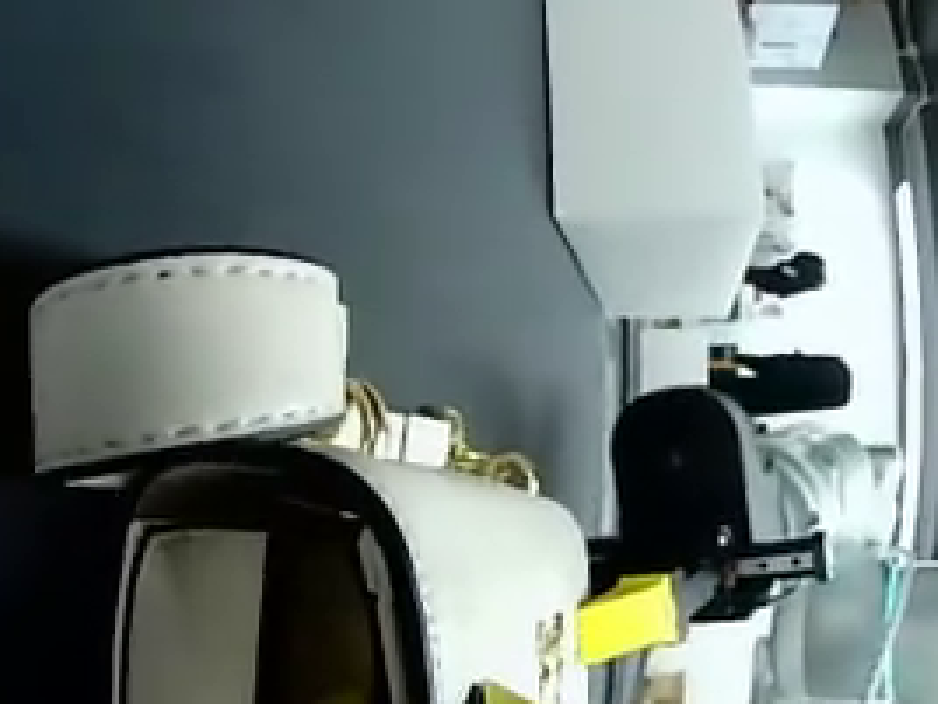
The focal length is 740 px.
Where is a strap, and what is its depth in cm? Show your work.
Position in the image: (190, 352)
Edge pixels: (174, 252), (199, 440)
Span in the image = √((199 - 174)² + (440 - 252)²) = 190 px
Physical span ≈ 2.2 cm
Distance = focal length × physical span / span in the image = 740 × 2.2 / 190 = 8.6 cm
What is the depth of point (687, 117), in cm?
46.9
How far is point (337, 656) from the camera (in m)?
0.11
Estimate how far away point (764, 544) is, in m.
0.30
